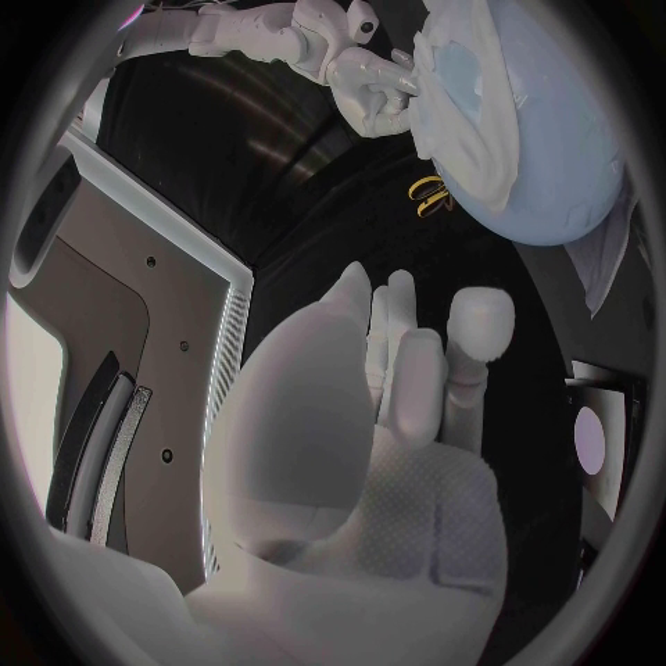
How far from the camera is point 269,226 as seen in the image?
1375 millimetres

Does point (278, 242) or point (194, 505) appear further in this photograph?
point (278, 242)

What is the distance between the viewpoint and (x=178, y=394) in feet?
3.184

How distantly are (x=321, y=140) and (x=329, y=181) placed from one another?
21.3 centimetres

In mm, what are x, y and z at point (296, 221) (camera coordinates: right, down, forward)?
(-287, -678, 1295)

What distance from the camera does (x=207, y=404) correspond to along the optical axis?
1.117 meters

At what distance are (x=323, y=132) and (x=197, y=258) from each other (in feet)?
3.946

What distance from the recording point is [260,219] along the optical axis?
131.9 cm

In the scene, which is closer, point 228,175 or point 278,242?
point 228,175

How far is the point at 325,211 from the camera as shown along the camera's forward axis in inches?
42.25

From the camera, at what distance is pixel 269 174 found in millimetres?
1038

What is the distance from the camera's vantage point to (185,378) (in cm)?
103.5

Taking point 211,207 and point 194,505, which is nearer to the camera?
point 194,505

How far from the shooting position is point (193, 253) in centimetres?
121.6

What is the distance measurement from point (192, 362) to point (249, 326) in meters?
0.534

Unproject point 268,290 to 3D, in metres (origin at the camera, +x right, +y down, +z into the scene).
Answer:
(-0.506, -0.271, 1.375)

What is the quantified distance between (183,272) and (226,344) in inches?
22.45

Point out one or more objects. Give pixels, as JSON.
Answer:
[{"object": "balloon", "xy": [555, 154]}]
